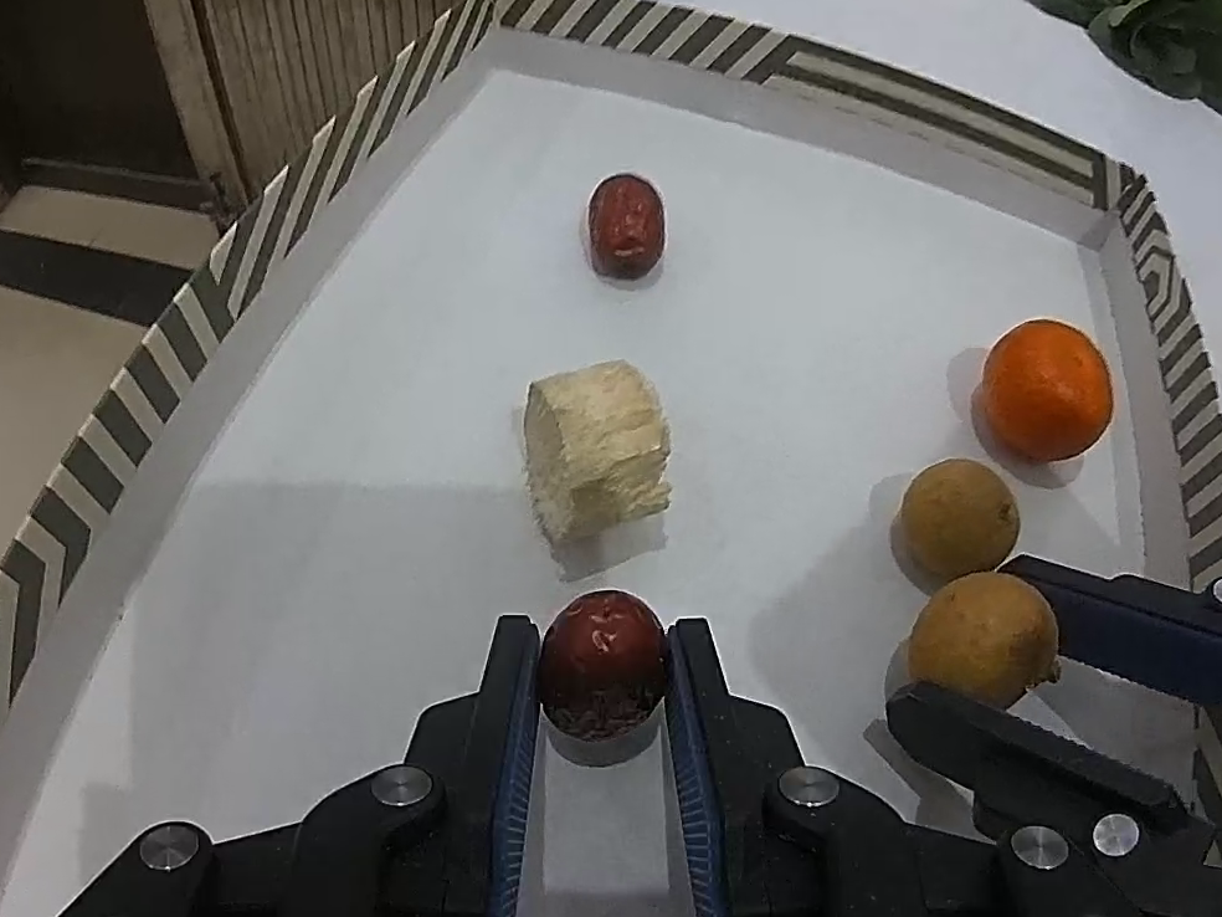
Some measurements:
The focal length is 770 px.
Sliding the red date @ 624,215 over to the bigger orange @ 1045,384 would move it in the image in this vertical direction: down.
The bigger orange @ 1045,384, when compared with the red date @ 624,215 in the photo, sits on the right.
